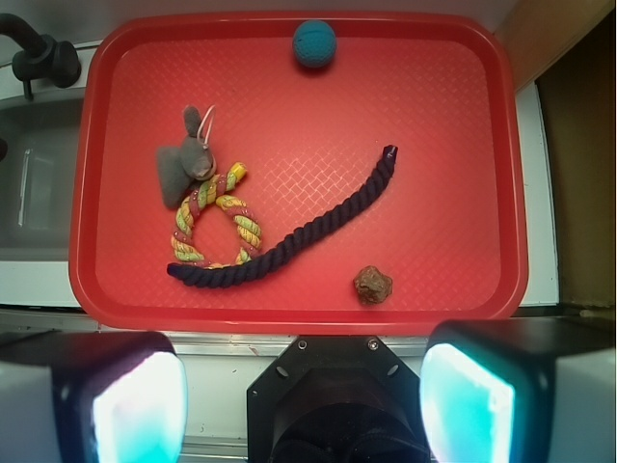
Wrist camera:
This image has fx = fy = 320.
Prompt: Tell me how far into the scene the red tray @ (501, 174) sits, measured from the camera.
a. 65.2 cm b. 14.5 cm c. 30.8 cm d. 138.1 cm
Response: c

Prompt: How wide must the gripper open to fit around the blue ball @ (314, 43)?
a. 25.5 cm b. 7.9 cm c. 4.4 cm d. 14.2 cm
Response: c

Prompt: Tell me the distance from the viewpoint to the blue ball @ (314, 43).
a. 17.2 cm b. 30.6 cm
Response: b

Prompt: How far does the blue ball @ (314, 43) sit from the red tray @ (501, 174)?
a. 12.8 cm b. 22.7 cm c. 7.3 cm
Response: b

